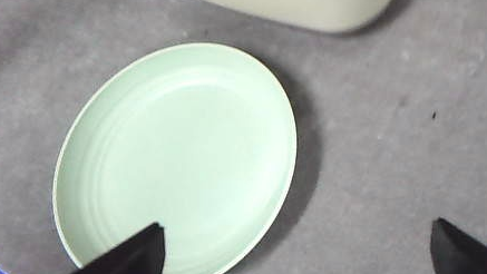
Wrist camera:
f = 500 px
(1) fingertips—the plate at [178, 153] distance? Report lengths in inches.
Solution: 11.6
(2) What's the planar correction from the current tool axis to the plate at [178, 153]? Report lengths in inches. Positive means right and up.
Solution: [-3.8, -4.0]
